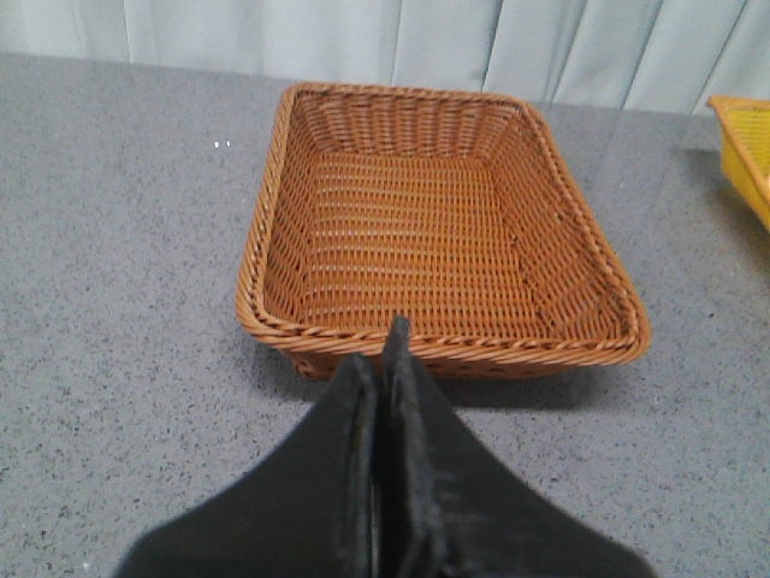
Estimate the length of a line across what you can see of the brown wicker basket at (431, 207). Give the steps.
Actual size ≈ 24.3 cm
Opposite edges: (250, 230), (599, 230)
Size in the image = 599 - 250 = 349 px
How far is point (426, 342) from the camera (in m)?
0.322
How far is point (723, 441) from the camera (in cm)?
37.3
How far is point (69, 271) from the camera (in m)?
0.430
